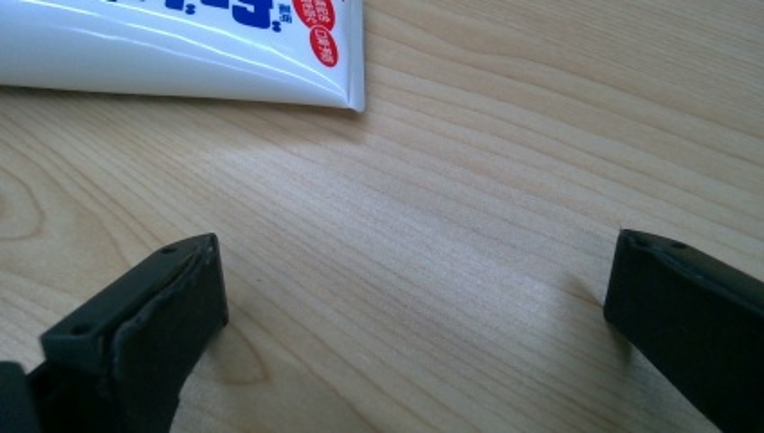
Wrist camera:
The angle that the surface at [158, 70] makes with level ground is 72°.
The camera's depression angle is 65°.
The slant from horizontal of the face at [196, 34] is 28°.
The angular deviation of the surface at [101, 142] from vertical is 90°.
